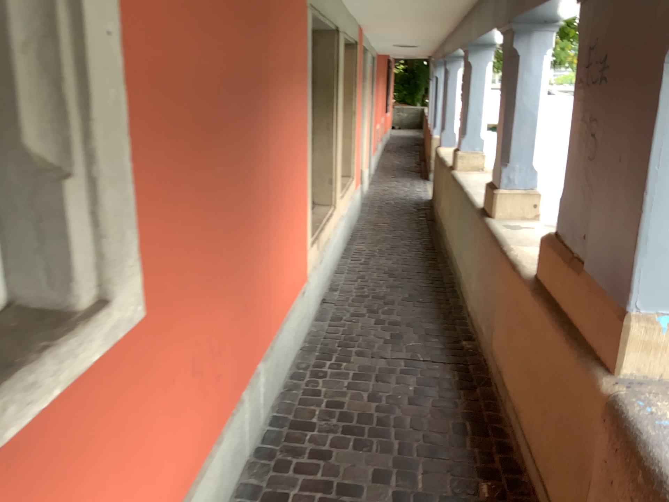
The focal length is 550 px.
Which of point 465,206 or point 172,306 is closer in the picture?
point 172,306

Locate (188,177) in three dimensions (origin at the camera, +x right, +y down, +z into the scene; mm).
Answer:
(-383, -200, 1506)

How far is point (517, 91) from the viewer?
3160 mm

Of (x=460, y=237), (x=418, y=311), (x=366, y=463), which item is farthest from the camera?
(x=460, y=237)

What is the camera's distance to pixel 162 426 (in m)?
1.41

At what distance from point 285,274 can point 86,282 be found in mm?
1758

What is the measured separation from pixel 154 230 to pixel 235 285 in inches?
26.7

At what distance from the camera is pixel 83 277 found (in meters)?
1.10

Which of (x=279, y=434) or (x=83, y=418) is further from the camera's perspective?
(x=279, y=434)

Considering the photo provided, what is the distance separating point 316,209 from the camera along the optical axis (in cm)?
428

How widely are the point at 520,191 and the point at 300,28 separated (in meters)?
1.56

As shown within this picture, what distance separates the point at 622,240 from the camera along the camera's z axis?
1.52m

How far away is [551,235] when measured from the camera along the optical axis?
225 cm

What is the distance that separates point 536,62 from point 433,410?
1.97 metres

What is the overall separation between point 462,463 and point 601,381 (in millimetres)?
877

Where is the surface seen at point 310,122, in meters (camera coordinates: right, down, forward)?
(-0.13, -0.90, 3.90)

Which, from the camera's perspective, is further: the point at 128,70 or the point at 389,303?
the point at 389,303

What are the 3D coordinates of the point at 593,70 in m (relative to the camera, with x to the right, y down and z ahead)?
(0.87, -0.59, 1.81)

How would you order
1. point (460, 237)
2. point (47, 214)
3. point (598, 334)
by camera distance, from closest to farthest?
point (47, 214) < point (598, 334) < point (460, 237)

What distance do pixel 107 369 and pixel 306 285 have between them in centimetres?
234

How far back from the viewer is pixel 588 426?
1549 mm

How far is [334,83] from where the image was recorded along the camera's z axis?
4746mm

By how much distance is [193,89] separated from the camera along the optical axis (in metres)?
1.50
